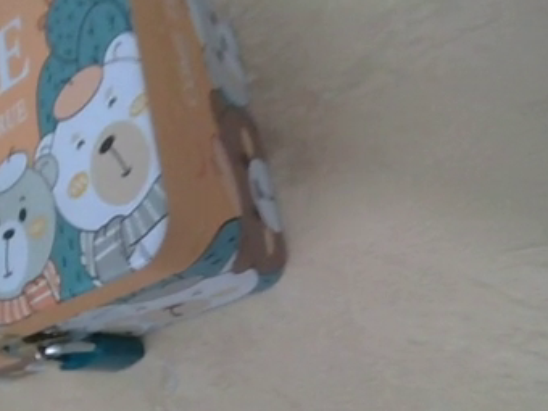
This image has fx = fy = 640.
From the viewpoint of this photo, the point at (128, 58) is 188 mm away.
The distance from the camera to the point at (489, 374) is 189 mm.
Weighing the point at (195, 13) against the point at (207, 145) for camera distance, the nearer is the point at (207, 145).
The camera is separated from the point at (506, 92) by 206 mm.
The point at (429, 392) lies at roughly 196 mm from the camera.
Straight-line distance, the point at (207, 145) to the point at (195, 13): 61 mm.
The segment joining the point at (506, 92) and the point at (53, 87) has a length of 142 mm.
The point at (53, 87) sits 202 mm from the camera.
